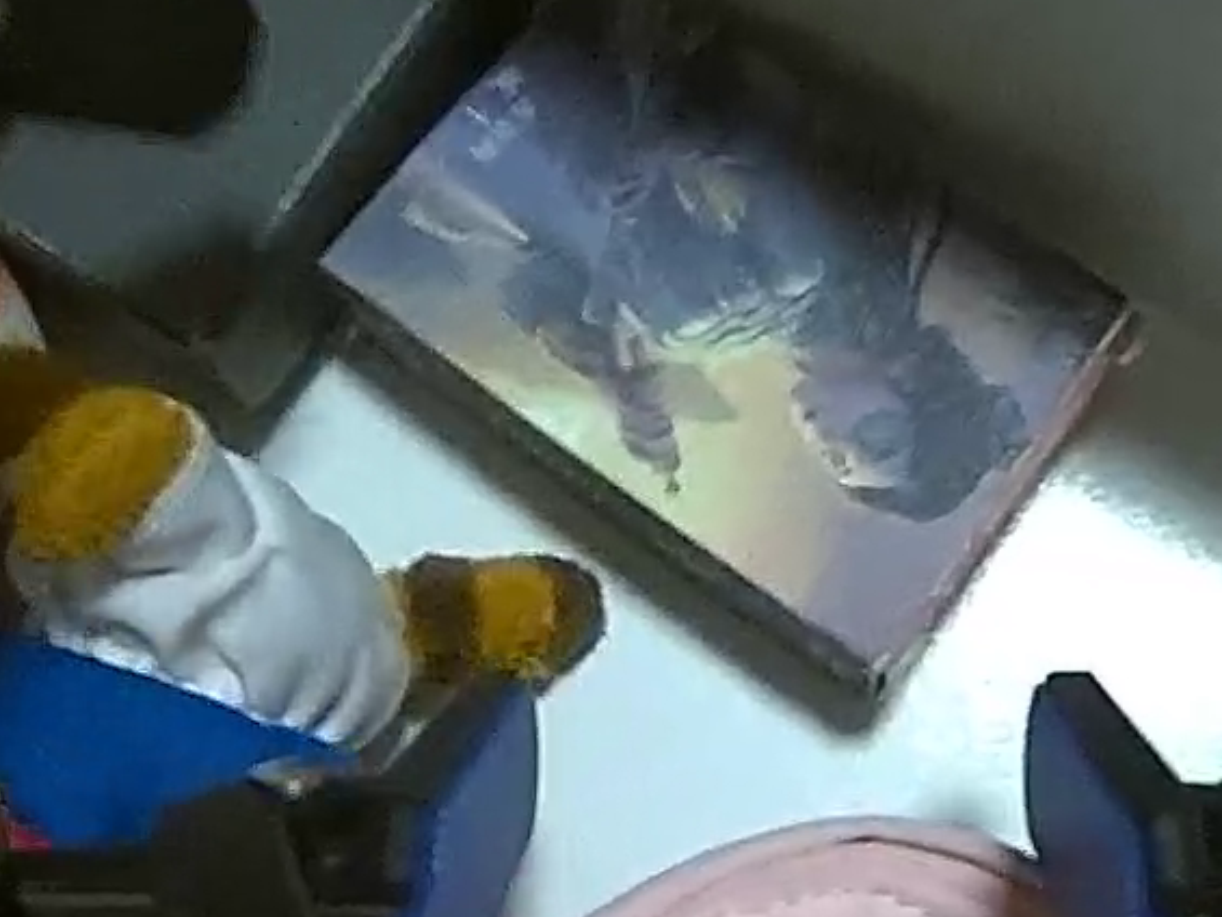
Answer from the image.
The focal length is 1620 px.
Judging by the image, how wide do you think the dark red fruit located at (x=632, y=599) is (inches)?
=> This image doesn't seem to have a dark red fruit in it.
